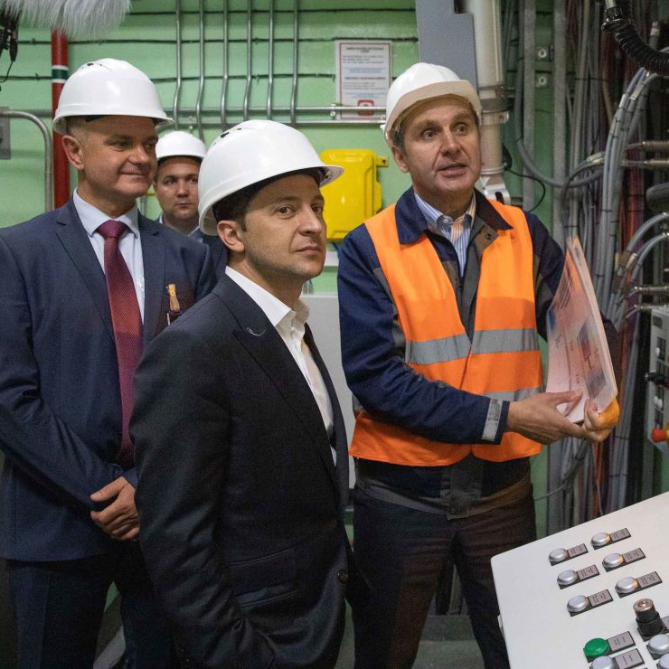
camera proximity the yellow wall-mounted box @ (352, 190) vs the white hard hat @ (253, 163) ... the white hard hat
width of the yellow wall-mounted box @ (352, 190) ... 0.21 metres
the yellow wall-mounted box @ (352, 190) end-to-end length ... 0.34 metres
